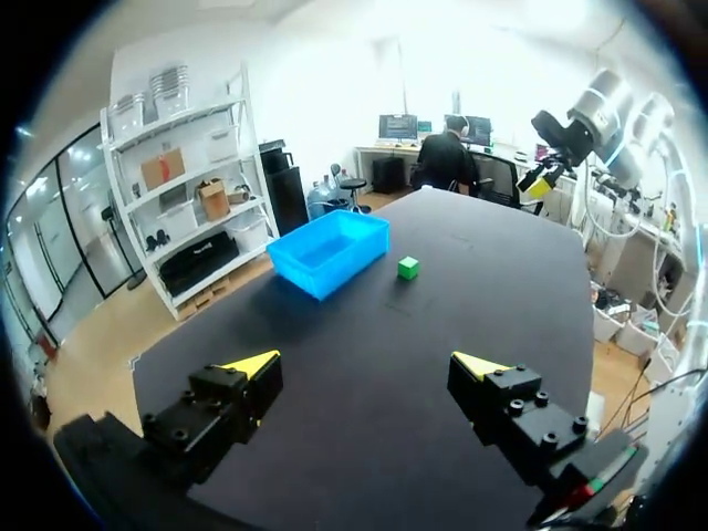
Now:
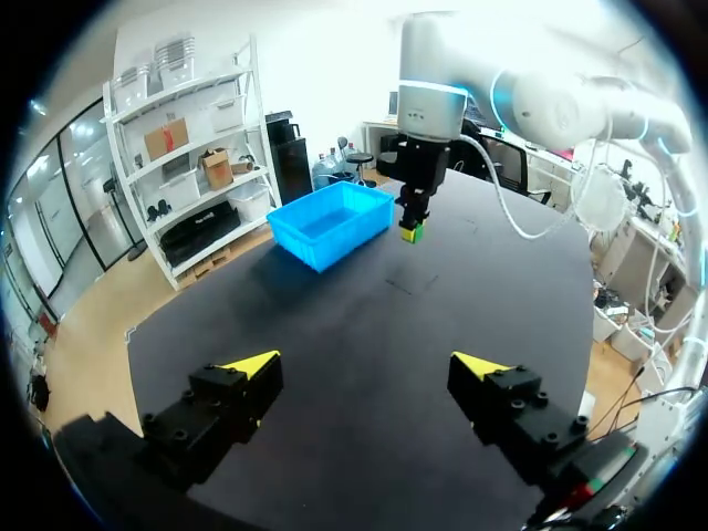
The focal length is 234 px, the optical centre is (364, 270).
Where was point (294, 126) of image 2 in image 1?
[288, 155]
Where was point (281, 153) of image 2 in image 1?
[276, 182]
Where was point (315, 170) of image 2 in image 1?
[310, 198]
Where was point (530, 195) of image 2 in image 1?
[522, 207]
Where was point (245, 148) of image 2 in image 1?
[240, 178]
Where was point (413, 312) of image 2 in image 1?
[413, 333]
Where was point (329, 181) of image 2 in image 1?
[324, 209]
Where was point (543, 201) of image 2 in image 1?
[536, 212]
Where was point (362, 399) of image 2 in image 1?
[368, 420]
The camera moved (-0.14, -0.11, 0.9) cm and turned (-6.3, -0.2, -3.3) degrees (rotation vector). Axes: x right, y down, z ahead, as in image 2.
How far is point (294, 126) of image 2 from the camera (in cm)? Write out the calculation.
Match in image 1: (288, 155)
Lens distortion: too large to triangulate
Depth by eye ≈ 178.3 cm
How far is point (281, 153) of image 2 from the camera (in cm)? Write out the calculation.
Match in image 1: (276, 182)
Lens distortion: too large to triangulate
Depth by eye ≈ 171.2 cm
